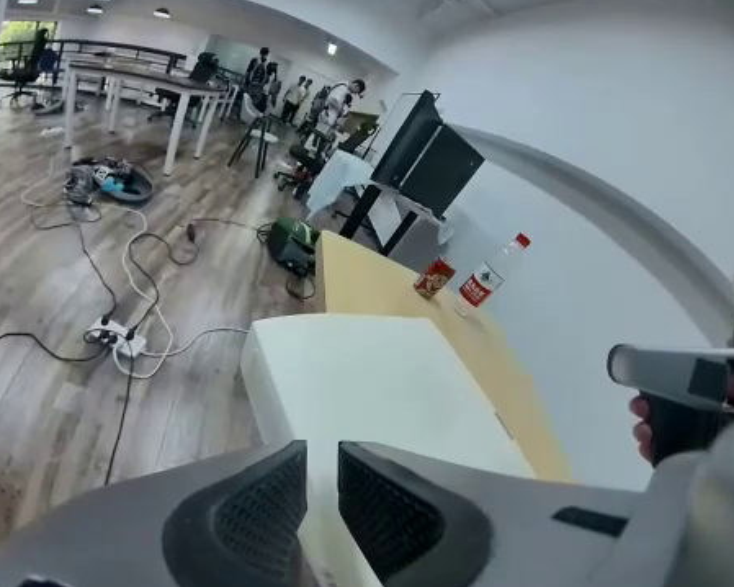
### Where along the depth axis is the point at <103, 288>, counting from the camera? No need to be exact.
28 in.

### Please report the distance between the lens and the point at <484, 324>. No need to be exact.
26 in.

### Is the point at <286, 174> or the point at <378, 311> the nearer one?
The point at <378, 311>.

